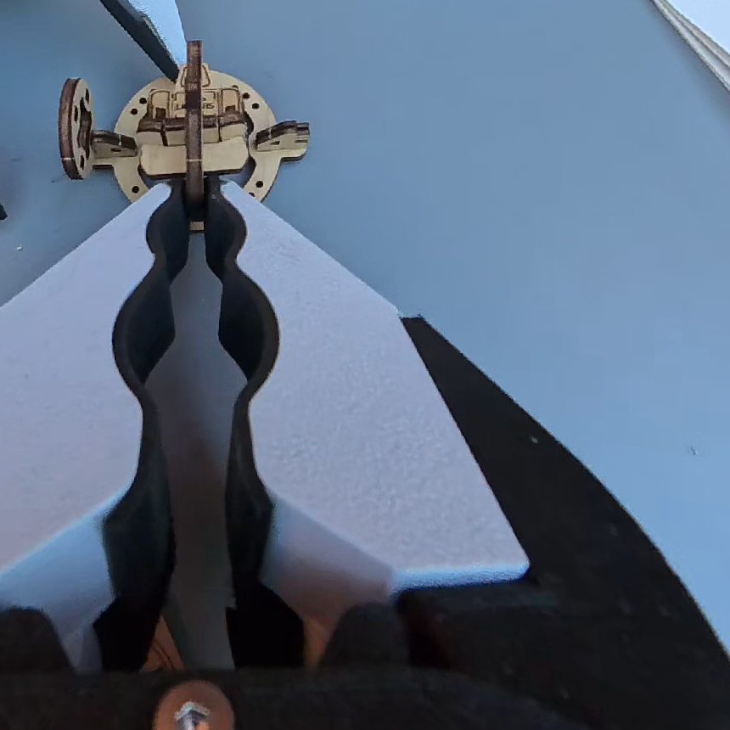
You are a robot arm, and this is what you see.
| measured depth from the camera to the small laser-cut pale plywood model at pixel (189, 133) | 12.1 centimeters |
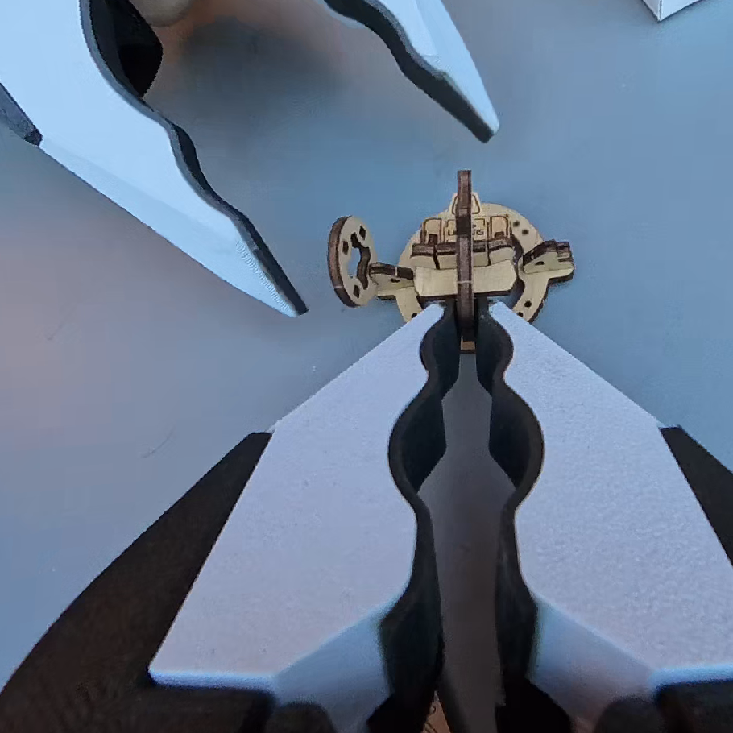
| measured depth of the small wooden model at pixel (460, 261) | 12.9 centimeters |
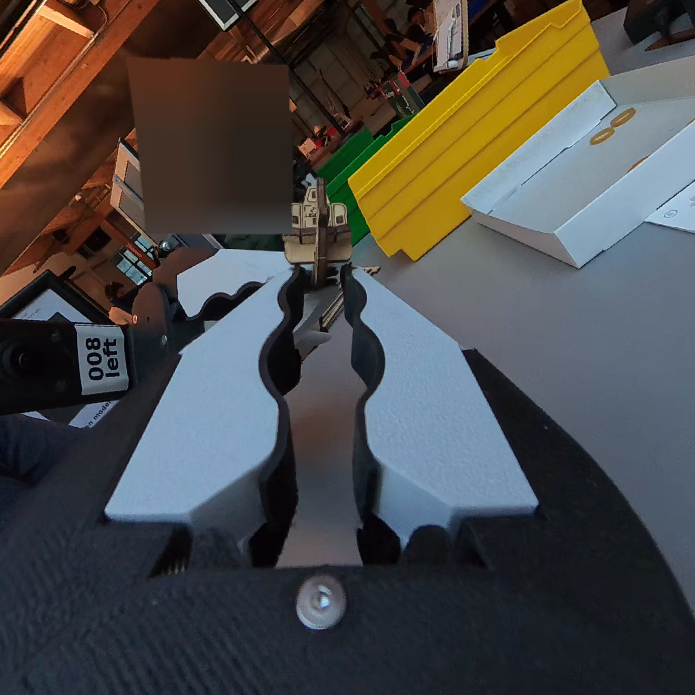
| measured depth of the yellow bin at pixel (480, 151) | 43.4 centimeters |
